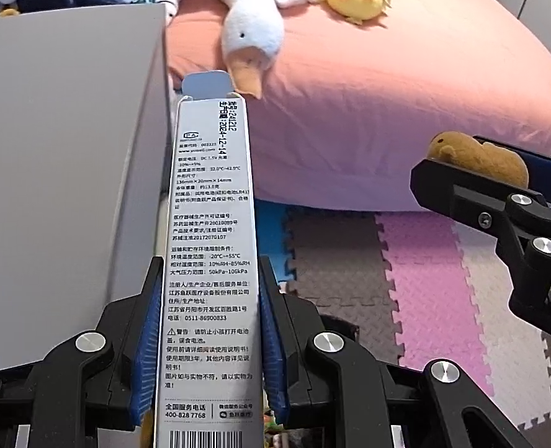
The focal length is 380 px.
Let me know the depth of the long thin printed carton at 211,286. Measure in centimeters. Tell me briefly.
Looks like 10.4 cm.
What distance separates point 40,32 from the long thin printed carton at 211,286 (centimeters)? Tell me briefly.
Straight line: 36.1 cm.
Distance, point 533,100 to point 162,265 (centimeters)? Tell me briefly.
I get 126.2 cm.
At what distance from the camera does point 162,265 appear (centimeters)? Tell me briefly.
10.9 cm from the camera.
Depth estimate for point 533,100, please. Measure in centimeters. Tell me briefly.
Depth: 95.7 cm.
Tell me how far into the scene point 222,33 sits, measured from the camera. Measure in centimeters. Tell me briefly.
About 75.4 cm from the camera.
